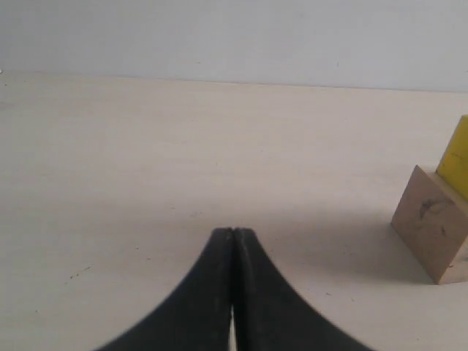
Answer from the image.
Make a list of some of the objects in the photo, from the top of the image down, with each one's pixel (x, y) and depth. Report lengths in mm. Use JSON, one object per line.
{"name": "yellow block", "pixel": [453, 167], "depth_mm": 313}
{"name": "brown wooden block", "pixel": [431, 217], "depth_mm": 327}

